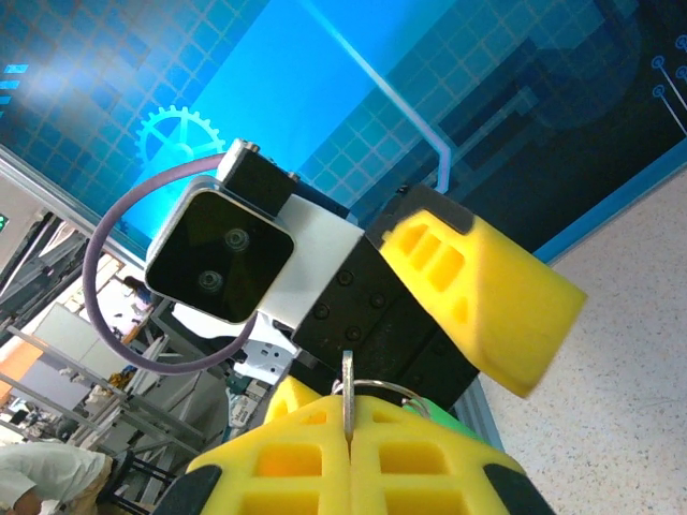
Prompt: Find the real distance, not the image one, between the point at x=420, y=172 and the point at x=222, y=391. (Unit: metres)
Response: Somewhere around 3.649 metres.

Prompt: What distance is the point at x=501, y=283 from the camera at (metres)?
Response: Estimated at 0.092 metres.

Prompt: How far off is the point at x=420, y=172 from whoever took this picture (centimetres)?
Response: About 70.8 centimetres from the camera.

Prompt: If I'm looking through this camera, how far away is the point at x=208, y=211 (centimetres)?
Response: Its depth is about 14.3 centimetres.

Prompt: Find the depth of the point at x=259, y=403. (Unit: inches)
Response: Looks like 41.7 inches.

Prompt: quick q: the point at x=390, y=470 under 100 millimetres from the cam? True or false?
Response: true

